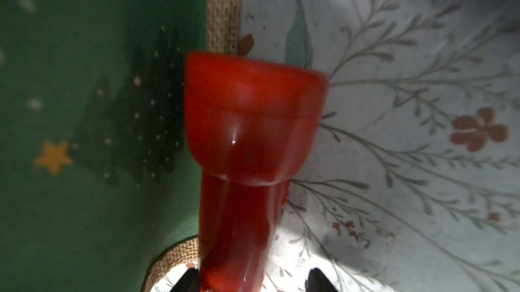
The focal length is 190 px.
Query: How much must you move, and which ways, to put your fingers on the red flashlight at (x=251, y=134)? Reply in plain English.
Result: That's 0.2cm to the left, 7.2cm up and 1.1cm back.
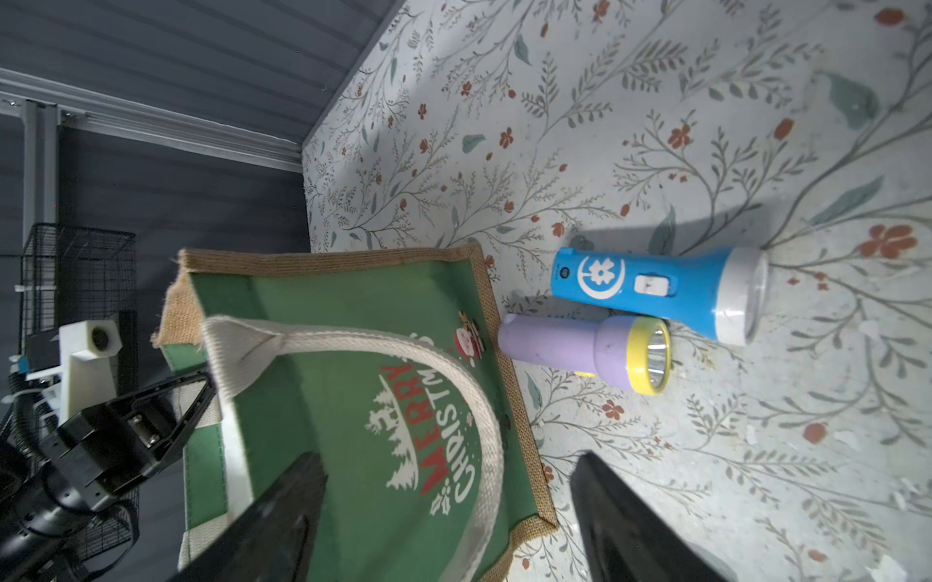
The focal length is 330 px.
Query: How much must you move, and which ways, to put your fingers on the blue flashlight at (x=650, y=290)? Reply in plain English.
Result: That's 11.4cm to the right, 0.1cm up and 10.6cm forward.
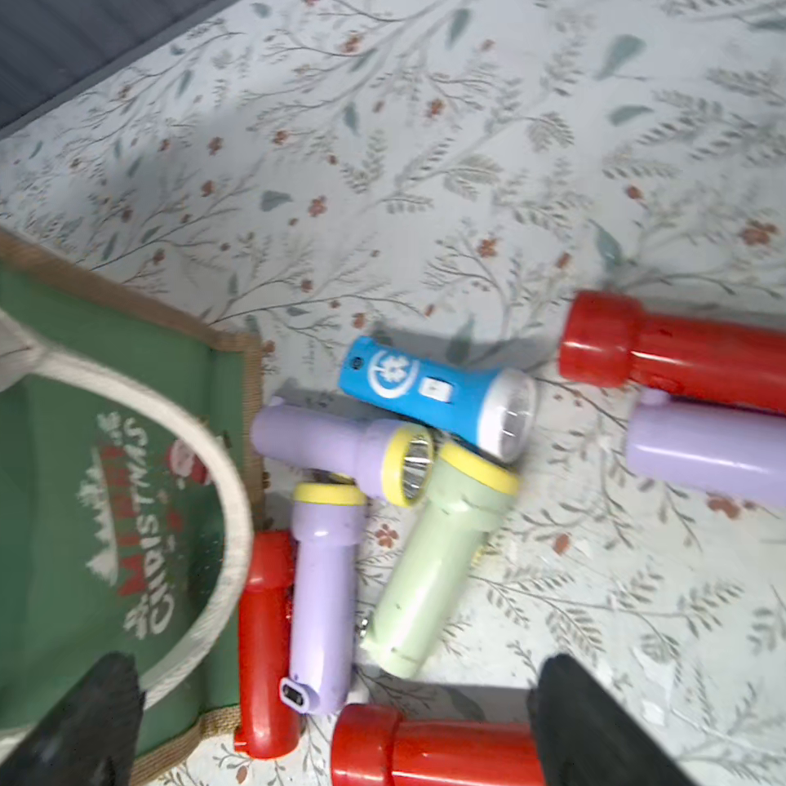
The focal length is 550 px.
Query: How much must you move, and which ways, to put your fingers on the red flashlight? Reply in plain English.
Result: That's 4.6cm to the right, 18.7cm down and 9.5cm forward.
